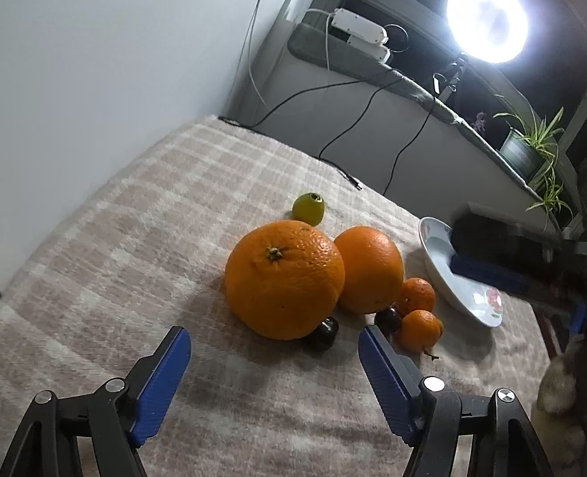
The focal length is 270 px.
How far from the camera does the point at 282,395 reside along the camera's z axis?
0.143 meters

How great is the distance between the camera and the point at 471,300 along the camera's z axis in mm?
314

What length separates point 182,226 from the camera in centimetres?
20.1

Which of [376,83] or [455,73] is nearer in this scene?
[376,83]

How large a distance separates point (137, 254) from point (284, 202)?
162 millimetres

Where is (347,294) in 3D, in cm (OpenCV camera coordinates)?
(4.0, 4.0, 19.3)

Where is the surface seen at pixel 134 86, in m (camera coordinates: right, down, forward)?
(-0.138, -0.139, 0.186)

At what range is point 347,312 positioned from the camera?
21.4 cm

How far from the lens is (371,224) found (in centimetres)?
33.6

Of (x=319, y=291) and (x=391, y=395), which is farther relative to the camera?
(x=319, y=291)

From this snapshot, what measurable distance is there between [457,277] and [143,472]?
1.317 ft

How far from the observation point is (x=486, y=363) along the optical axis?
25.0cm

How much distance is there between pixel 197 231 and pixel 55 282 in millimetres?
116

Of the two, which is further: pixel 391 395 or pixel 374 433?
pixel 374 433

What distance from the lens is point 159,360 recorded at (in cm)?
8.1

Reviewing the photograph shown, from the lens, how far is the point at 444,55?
1.000m

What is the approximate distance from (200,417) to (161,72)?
29.4cm
